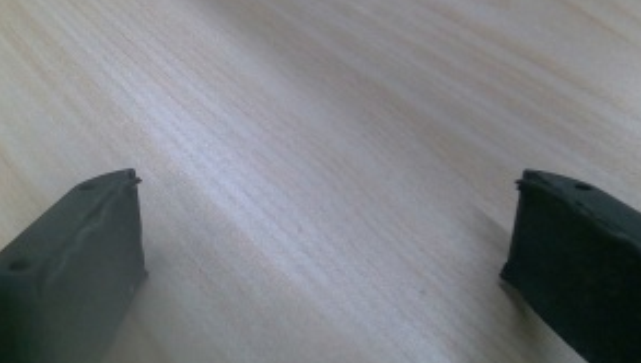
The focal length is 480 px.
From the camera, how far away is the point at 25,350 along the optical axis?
6.3 cm

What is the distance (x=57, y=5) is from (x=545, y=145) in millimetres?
183

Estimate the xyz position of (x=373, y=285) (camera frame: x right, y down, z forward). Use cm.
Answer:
(1.4, 2.8, 13.0)

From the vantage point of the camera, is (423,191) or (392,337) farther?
(423,191)

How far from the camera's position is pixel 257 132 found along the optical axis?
0.497 ft

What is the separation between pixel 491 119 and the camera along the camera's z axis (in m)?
0.158

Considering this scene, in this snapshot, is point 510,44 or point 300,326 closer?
point 300,326

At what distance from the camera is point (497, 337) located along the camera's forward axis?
0.412 ft

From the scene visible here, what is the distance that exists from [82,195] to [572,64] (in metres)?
0.163

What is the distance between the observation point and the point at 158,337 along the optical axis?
0.120 meters

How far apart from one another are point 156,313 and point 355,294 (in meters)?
0.053

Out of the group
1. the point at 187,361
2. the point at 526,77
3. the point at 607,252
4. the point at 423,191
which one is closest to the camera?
the point at 607,252

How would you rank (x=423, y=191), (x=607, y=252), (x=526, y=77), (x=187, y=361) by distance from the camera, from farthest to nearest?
(x=526, y=77)
(x=423, y=191)
(x=187, y=361)
(x=607, y=252)

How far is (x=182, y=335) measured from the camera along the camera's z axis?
0.396ft

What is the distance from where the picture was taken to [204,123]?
152mm

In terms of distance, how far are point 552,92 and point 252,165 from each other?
10.3 cm

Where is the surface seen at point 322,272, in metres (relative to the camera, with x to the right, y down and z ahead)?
(0.000, 0.025, 0.131)

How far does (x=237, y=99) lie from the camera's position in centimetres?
15.7

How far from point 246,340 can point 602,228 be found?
0.083 m

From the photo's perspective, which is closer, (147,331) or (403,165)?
(147,331)

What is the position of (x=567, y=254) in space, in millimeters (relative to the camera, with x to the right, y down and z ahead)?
(44, 13, 88)

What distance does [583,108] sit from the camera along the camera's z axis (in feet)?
0.531

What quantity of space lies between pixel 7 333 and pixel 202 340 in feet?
0.208
